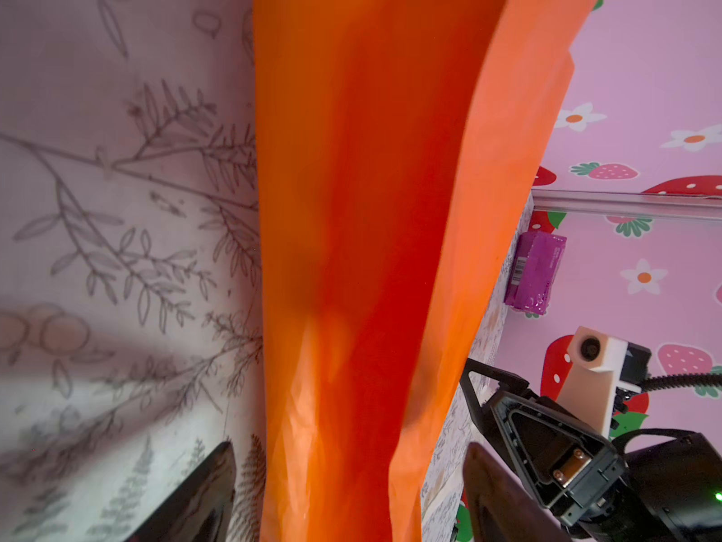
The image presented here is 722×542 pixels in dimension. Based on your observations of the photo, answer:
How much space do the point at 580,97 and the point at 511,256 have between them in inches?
9.31

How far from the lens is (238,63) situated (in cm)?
9.2

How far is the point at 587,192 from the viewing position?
621 mm

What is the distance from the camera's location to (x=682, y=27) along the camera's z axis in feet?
0.92

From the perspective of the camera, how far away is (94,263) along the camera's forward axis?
72mm

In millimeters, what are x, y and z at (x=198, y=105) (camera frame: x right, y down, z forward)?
(-46, -43, 85)

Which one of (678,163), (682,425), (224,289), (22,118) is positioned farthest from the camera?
(682,425)

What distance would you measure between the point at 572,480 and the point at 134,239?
0.29 metres

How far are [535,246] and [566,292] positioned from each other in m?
0.19

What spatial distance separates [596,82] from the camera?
1.164 ft

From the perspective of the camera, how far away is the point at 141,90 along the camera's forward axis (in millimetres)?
74

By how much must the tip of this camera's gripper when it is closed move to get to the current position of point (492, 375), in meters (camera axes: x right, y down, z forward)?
(0.131, 0.041, 0.203)

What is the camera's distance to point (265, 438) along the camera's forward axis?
130 mm

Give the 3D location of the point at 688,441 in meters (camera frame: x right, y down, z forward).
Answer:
(0.271, 0.132, 0.254)

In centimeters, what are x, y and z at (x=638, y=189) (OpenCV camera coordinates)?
(49.9, -13.6, 56.9)

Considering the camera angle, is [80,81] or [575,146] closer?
[80,81]

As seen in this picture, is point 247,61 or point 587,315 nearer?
point 247,61

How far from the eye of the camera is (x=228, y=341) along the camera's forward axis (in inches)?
4.18

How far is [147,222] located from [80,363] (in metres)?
0.04

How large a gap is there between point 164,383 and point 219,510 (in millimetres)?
38

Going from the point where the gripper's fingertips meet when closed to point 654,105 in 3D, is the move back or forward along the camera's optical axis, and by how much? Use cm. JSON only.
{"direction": "forward", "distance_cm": 27.9}

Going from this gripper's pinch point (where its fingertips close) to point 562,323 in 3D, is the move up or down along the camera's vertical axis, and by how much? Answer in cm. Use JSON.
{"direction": "down", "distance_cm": 4.9}

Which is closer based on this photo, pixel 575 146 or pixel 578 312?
pixel 575 146

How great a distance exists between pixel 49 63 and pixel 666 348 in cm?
79.4

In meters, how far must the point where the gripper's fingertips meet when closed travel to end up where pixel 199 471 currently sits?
0.04

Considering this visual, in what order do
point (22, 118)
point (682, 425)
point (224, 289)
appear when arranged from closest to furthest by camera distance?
point (22, 118)
point (224, 289)
point (682, 425)

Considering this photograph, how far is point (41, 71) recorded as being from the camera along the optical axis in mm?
60
